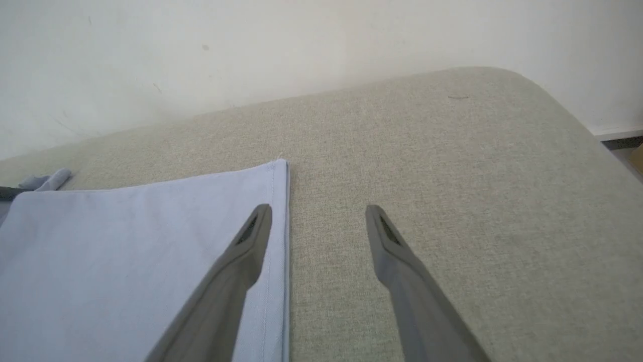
> ok so the spot at (291, 66) and the spot at (225, 212), which one is further away from the camera in this shot
(A) the spot at (291, 66)
(B) the spot at (225, 212)
A
> ok so the spot at (421, 309) and the spot at (94, 60), which one is further away from the camera in this shot
(A) the spot at (421, 309)
(B) the spot at (94, 60)
B
> ok so the spot at (129, 96) and the spot at (522, 181), which one is further away from the camera in this shot
(A) the spot at (522, 181)
(B) the spot at (129, 96)
B
> Distance from the spot at (421, 309) to the spot at (225, 212)?
(A) 18.4 centimeters
(B) 12.9 centimeters
(C) 26.1 centimeters
A
> distance camera the spot at (293, 213)
(A) 20.1 centimeters
(B) 88.9 centimeters
(C) 54.2 centimeters
(D) 33.0 centimeters
A
> The spot at (522, 181) to the spot at (94, 60), how far?
(A) 63.6 centimeters
(B) 41.5 centimeters
(C) 27.0 centimeters
(D) 17.6 centimeters
A
> Between the spot at (293, 213) and the spot at (129, 96), how far is it?
(A) 262.8 centimeters
(B) 149.7 centimeters
(C) 85.2 centimeters
(D) 48.6 centimeters
D
